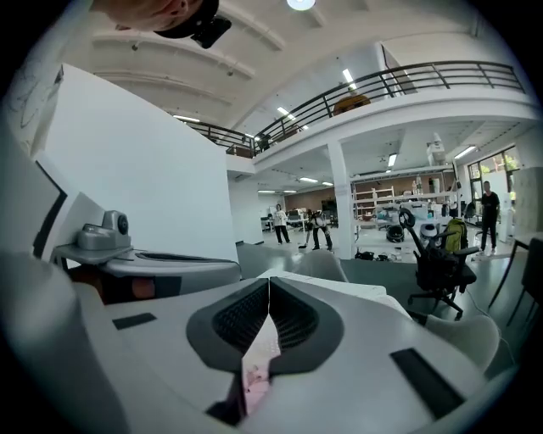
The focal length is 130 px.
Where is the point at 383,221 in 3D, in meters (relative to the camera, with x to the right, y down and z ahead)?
(1.995, 0.147, 1.822)

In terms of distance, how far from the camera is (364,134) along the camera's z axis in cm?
184.9

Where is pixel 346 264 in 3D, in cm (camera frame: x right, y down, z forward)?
(143.3, 97.5, 209.7)

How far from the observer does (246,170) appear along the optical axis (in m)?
3.88

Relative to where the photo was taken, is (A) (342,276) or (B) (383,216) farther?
(B) (383,216)

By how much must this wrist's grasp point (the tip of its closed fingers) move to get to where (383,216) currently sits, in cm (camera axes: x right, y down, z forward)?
(200.2, 0.3, 169.8)

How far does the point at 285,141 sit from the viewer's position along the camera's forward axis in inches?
117.09

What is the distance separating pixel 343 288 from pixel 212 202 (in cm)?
151.8

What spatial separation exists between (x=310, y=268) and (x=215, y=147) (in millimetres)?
1867

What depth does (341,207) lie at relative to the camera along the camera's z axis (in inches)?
90.54

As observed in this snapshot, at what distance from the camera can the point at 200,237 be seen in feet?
4.14

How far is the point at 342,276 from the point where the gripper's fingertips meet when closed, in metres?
0.97

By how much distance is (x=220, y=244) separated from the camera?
4.918 ft

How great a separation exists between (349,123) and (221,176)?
99.54 inches

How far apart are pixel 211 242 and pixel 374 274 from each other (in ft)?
8.08

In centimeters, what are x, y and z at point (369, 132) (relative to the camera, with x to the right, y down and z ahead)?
(183.7, -150.5, 176.9)

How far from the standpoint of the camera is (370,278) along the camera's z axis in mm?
1526

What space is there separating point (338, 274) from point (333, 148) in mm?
2386

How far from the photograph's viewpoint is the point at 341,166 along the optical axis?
220.5 cm

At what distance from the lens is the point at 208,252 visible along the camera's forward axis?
4.343 feet

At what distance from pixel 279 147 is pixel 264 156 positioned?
2.089ft
